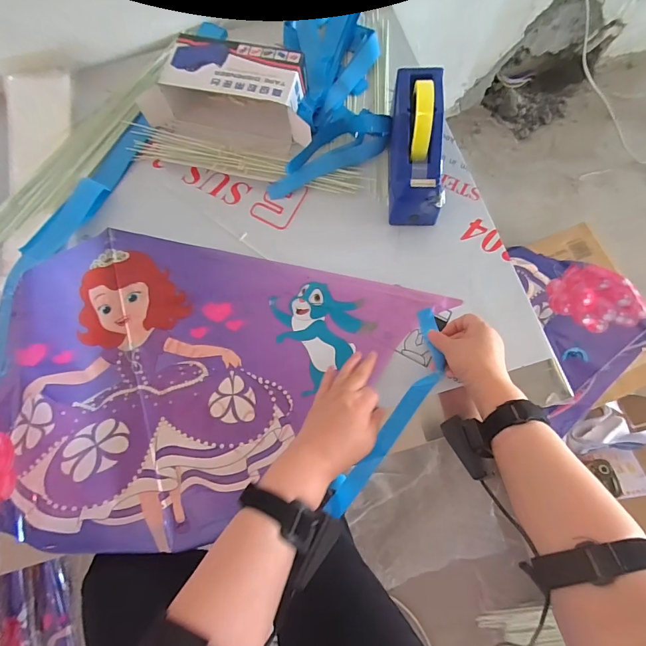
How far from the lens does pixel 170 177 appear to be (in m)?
0.63

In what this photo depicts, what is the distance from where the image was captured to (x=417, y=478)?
89.0 cm

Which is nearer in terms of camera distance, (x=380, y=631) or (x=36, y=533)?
(x=380, y=631)

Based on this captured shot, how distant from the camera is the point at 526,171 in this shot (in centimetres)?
108.1

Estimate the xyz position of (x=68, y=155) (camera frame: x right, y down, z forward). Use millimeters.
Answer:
(-425, -279, 638)

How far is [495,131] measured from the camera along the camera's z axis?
1.10m

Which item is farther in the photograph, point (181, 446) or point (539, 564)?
point (181, 446)

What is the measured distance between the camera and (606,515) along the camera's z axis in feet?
1.02

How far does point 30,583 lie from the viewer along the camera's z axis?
33.29 inches

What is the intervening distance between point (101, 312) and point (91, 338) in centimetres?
4.4

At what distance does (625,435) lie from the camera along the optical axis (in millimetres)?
831

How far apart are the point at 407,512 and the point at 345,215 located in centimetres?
69.1

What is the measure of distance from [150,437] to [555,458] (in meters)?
0.48

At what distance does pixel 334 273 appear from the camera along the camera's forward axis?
571 mm

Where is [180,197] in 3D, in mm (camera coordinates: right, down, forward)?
(-234, -207, 627)

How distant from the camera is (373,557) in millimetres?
875

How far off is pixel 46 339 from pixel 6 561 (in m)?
0.29

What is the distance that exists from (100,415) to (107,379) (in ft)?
0.16

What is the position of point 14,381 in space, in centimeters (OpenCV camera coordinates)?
(-41.4, 7.9, 51.3)

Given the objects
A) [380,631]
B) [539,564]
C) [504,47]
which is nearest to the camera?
[539,564]

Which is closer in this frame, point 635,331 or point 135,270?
point 135,270

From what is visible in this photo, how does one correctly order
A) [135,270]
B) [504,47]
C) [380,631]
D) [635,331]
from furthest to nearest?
[504,47] → [635,331] → [135,270] → [380,631]

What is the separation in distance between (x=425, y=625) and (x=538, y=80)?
1570 mm
